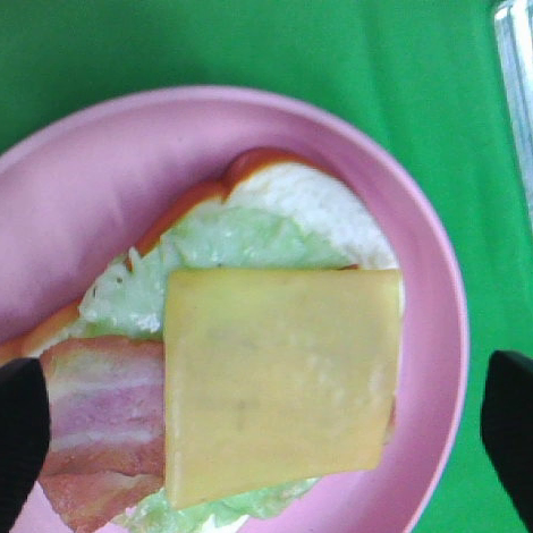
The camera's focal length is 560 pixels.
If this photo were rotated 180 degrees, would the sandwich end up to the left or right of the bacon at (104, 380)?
Left.
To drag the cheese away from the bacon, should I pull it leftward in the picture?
No.
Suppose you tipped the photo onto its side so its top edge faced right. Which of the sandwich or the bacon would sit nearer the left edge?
The bacon.
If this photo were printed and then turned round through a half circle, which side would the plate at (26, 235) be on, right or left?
Right.
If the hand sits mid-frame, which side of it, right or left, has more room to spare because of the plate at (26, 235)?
Right.
